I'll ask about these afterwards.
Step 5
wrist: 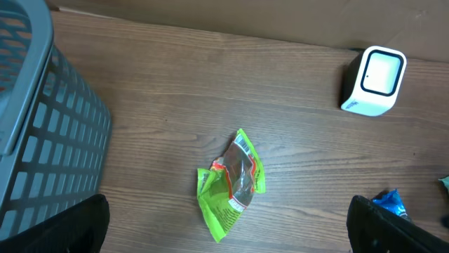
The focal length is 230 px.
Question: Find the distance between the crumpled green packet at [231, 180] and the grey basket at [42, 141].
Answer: Roughly 27.6 centimeters.

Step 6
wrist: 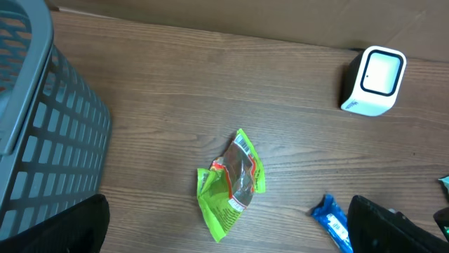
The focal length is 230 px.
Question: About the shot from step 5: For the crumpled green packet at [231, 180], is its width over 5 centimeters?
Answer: Yep.

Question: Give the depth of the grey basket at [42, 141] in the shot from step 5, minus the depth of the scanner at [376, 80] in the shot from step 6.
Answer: -20.1 centimeters.

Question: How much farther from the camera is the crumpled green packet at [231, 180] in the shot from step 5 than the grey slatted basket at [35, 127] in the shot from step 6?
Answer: 16.4 centimeters.

